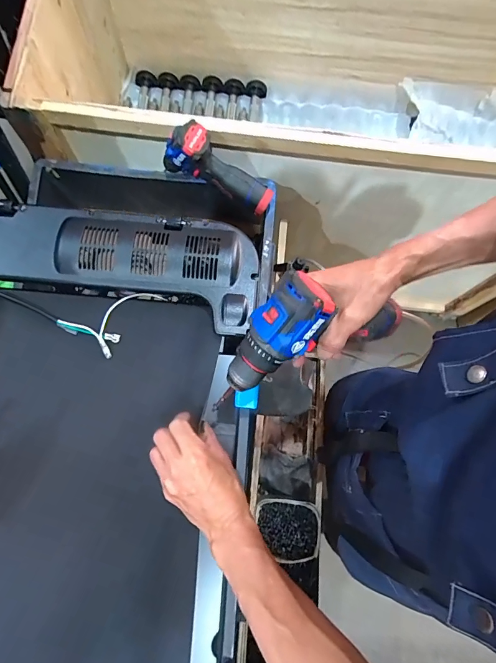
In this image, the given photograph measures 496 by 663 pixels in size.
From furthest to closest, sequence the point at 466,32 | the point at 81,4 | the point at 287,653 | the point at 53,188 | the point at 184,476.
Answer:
the point at 466,32, the point at 81,4, the point at 53,188, the point at 184,476, the point at 287,653

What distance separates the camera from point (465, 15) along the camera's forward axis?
105.6 centimetres

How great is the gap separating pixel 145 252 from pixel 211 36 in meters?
0.974

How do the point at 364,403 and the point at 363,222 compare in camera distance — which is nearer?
the point at 364,403

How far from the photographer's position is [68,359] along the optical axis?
540 mm

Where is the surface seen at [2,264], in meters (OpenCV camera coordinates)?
(-0.332, -0.088, 0.509)

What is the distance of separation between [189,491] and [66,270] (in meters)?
0.333

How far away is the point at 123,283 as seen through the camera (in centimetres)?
50.6

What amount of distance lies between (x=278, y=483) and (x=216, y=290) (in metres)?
0.447

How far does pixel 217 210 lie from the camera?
0.854 m

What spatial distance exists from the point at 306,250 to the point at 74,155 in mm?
618

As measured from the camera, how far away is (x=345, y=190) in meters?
0.829

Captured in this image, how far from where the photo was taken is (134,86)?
1.199 metres

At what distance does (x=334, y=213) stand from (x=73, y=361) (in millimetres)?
670

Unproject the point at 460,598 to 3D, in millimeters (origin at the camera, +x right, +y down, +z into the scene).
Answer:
(149, 188, 252)

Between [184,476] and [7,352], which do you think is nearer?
[184,476]

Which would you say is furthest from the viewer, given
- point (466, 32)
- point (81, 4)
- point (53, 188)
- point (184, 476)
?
point (466, 32)

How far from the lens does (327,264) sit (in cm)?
112.4

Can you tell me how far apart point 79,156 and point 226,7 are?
0.636 metres

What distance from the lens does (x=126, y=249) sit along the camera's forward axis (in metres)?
0.516

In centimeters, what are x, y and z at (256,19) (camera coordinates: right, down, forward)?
(2.4, -85.7, 108.2)

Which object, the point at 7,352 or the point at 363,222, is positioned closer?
the point at 7,352

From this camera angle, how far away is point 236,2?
1.041 meters
